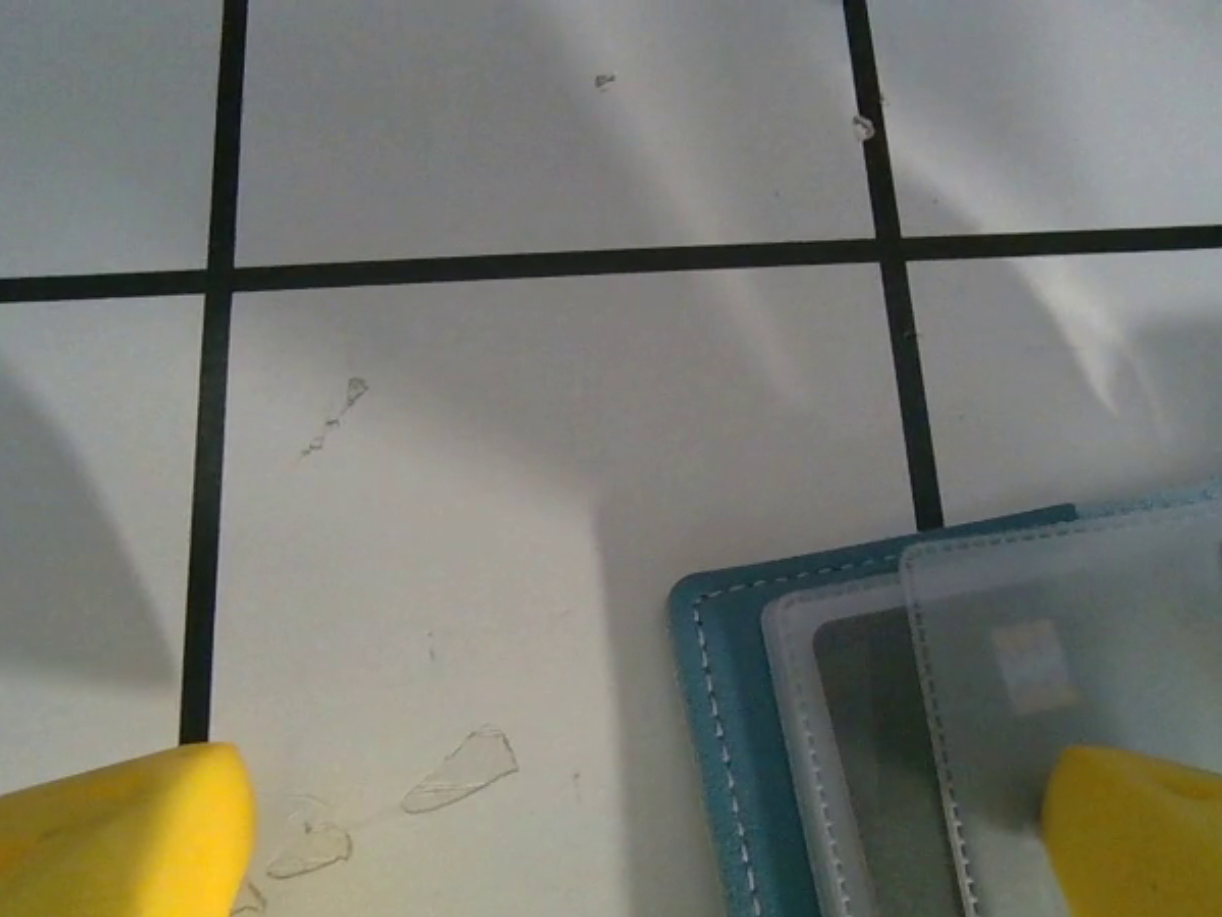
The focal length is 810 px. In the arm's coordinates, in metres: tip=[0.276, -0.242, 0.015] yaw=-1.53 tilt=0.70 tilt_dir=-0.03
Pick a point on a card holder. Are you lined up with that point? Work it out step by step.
Card holder: at (728, 775)
Where the gripper would land if lowered vertically: (642, 777)
Error right in the image ≈ 0.010 m
Error up in the image ≈ 0.001 m
Image right, in the arm's axes = (cos(yaw), sin(yaw)) = (cos(-1.53), sin(-1.53)) = (0.041, -0.999)
Image up, in the arm's axes = (-sin(yaw), cos(yaw)) = (0.999, 0.041)
Move = error right × image right + error up × image up = 0.010 × (0.041, -0.999) + 0.001 × (0.999, 0.041) = (0.001, -0.010) m
Goal = tip + move = (0.276, -0.242) + (0.001, -0.010) = (0.277, -0.252) m
Distance to move = √(0.001² + (-0.010)²) = 0.010 m
Lined up (within 0.02 m)? 0.010 < 0.02, so yes
